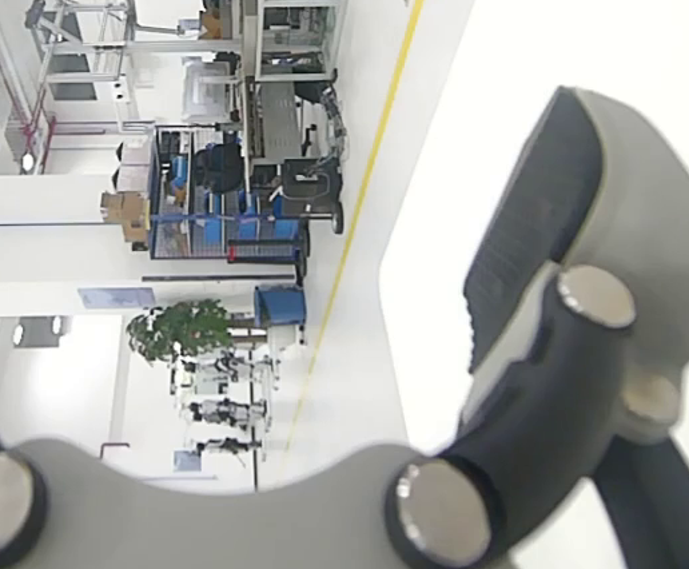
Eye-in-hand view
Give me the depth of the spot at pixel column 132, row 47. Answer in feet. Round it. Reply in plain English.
The depth of the spot at pixel column 132, row 47 is 16 feet.

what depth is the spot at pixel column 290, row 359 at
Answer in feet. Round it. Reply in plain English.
In camera coordinates, the spot at pixel column 290, row 359 has a depth of 25 feet.

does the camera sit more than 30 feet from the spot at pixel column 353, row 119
No.

